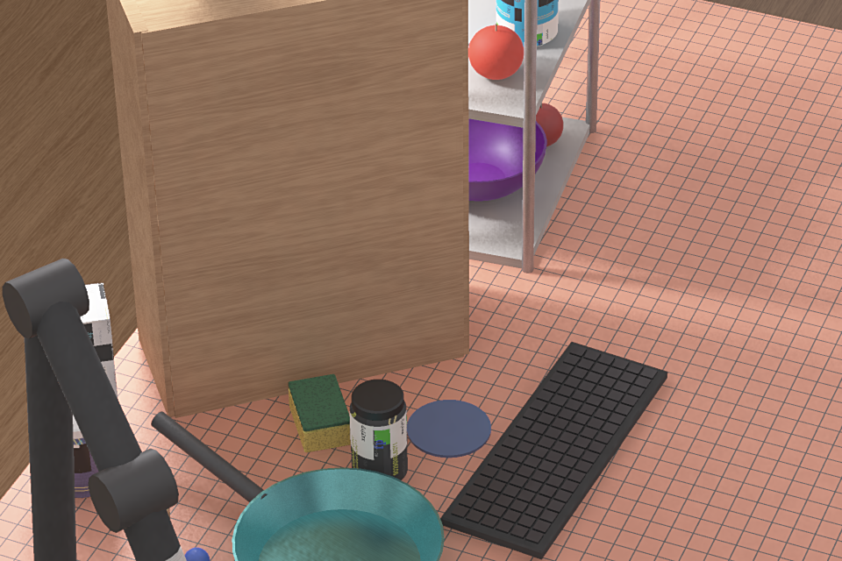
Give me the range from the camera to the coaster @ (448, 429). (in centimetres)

346

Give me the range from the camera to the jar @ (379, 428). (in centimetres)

332

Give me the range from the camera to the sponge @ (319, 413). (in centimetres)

344

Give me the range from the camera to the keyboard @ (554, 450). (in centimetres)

341

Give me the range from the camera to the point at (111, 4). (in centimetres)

326

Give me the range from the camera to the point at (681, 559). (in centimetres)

329

